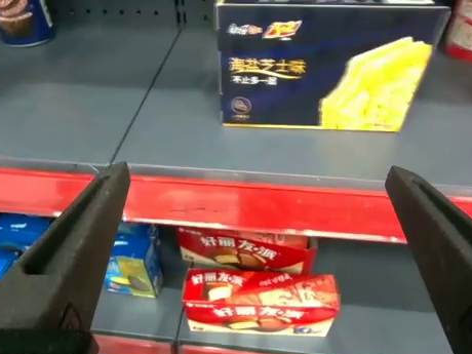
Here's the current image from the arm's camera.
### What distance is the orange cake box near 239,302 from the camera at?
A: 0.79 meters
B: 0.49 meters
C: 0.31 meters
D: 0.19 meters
B

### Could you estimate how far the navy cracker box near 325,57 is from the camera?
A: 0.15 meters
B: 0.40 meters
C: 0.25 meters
C

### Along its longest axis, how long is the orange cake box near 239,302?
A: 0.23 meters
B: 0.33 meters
A

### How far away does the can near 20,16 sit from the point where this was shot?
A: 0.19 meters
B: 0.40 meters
B

